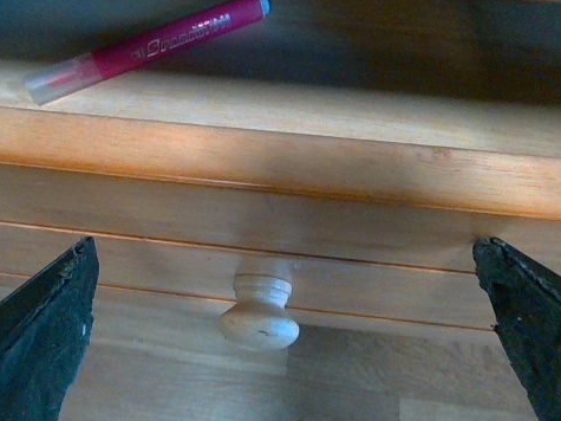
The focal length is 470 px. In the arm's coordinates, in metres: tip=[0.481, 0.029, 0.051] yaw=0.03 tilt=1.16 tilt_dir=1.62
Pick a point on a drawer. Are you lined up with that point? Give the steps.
Drawer: pixel (242, 162)
Spot straight below the gripper: (279, 248)
Error right in the image: about -0.008 m
Error up in the image: about 0.009 m
Image right, in the arm's axes = (cos(yaw), sin(yaw)) = (cos(0.03), sin(0.03)) = (1.000, 0.030)
Image up, in the arm's axes = (-sin(yaw), cos(yaw)) = (-0.030, 1.000)
Move = error right * image right + error up * image up = -0.008 * (1.000, 0.030) + 0.009 * (-0.030, 1.000) = (-0.008, 0.009) m
New position = tip + move = (0.481, 0.029) + (-0.008, 0.009) = (0.473, 0.038) m
Length of the move = sqrt((-0.008)^2 + 0.009^2) = 0.012 m
Lined up (within 0.02 m)? 0.012 < 0.02, so yes
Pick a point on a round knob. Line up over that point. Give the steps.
Round knob: pixel (261, 309)
Spot straight below the gripper: (279, 248)
Error right in the image: about -0.004 m
Error up in the image: about -0.002 m
Image right, in the arm's axes = (cos(yaw), sin(yaw)) = (cos(0.03), sin(0.03)) = (1.000, 0.030)
Image up, in the arm's axes = (-sin(yaw), cos(yaw)) = (-0.030, 1.000)
Move = error right * image right + error up * image up = -0.004 * (1.000, 0.030) + (-0.002) * (-0.030, 1.000) = (-0.004, -0.002) m
New position = tip + move = (0.481, 0.029) + (-0.004, -0.002) = (0.477, 0.027) m
Length of the move = sqrt((-0.004)^2 + (-0.002)^2) = 0.004 m
Lined up before the move (within 0.02 m)? 0.004 < 0.02, so yes
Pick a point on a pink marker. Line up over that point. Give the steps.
Pink marker: pixel (147, 47)
Spot straight below the gripper: (279, 248)
Error right in the image: about -0.059 m
Error up in the image: about 0.134 m
Image right, in the arm's axes = (cos(yaw), sin(yaw)) = (cos(0.03), sin(0.03)) = (1.000, 0.030)
Image up, in the arm's axes = (-sin(yaw), cos(yaw)) = (-0.030, 1.000)
Move = error right * image right + error up * image up = -0.059 * (1.000, 0.030) + 0.134 * (-0.030, 1.000) = (-0.063, 0.132) m
New position = tip + move = (0.481, 0.029) + (-0.063, 0.132) = (0.418, 0.161) m
Length of the move = sqrt((-0.063)^2 + 0.132^2) = 0.146 m
Lined up before the move (within 0.02 m)? 0.146 >= 0.02, so no
